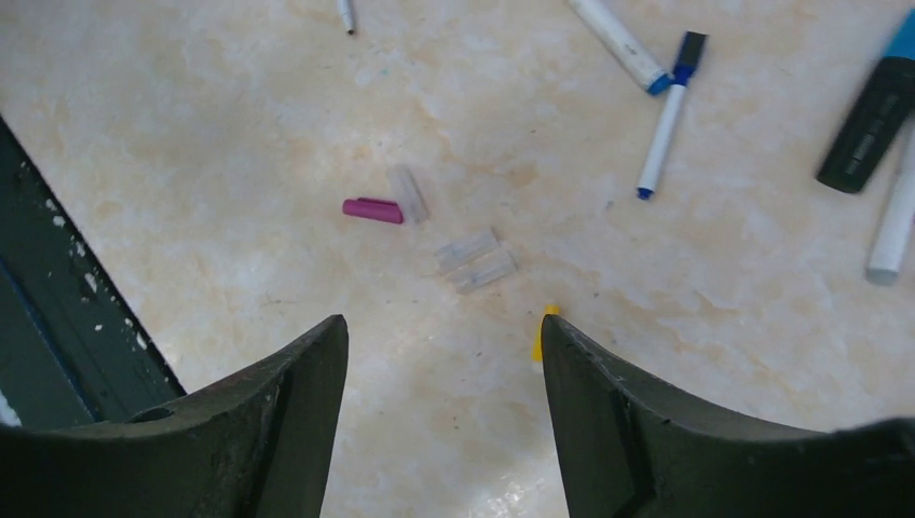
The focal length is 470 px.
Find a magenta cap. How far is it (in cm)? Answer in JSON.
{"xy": [373, 209], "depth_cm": 30.7}
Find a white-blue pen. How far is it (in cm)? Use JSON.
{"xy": [661, 124], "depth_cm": 28.0}
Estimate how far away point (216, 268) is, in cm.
33.7
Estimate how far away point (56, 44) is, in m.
0.39
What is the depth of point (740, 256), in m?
0.27
